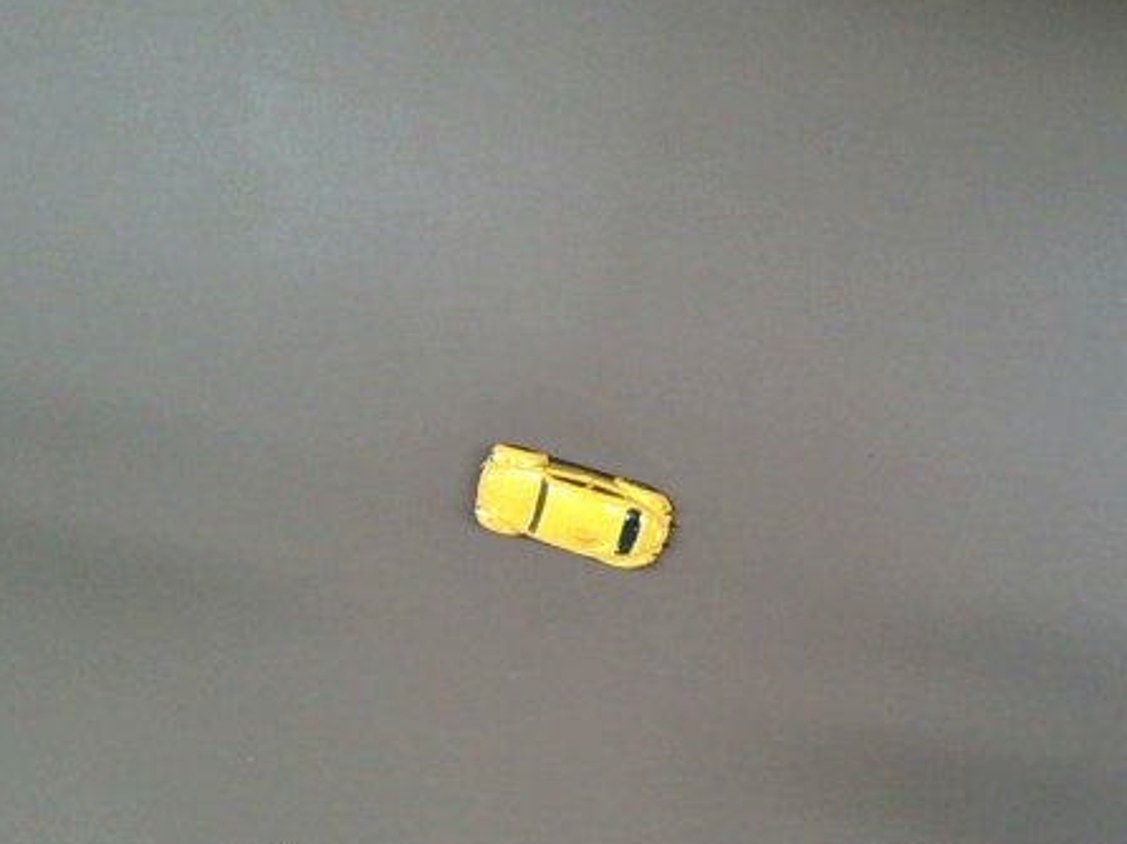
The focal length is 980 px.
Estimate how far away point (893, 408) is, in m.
0.530
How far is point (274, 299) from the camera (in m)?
0.538
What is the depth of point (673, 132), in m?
0.511
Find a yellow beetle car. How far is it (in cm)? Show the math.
Pixel: (600, 516)
Endpoints: (478, 480), (667, 536)
Apparent size = √((667 - 478)² + (536 - 480)²) = 197 px
Physical size ≈ 10.6 cm
Depth = focal length × physical size / apparent size = 980 × 10.6 / 197 = 52.7 cm
